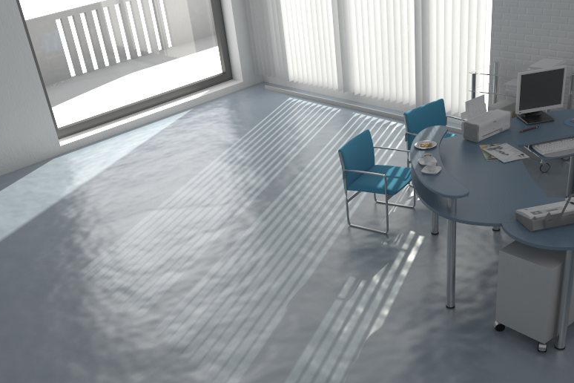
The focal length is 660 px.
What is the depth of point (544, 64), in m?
5.877
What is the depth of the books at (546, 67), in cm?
590.3
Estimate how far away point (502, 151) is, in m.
4.824
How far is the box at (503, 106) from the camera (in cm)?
641.5
